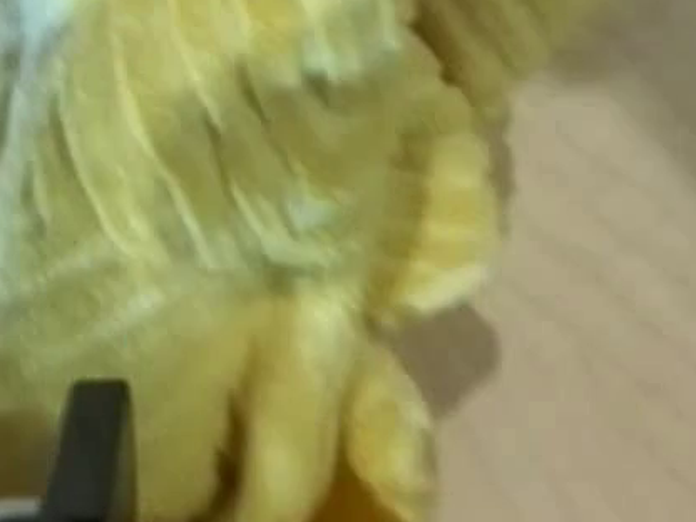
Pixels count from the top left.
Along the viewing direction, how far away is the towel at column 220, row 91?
~19.1 cm
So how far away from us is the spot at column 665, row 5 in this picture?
~24.8 cm
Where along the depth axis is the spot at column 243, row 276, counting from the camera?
~20.4 cm
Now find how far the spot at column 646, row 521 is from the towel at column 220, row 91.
~14.3 cm
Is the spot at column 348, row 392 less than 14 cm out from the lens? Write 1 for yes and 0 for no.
0
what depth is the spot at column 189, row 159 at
~19.3 cm
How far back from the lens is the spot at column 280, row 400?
~21.0 cm
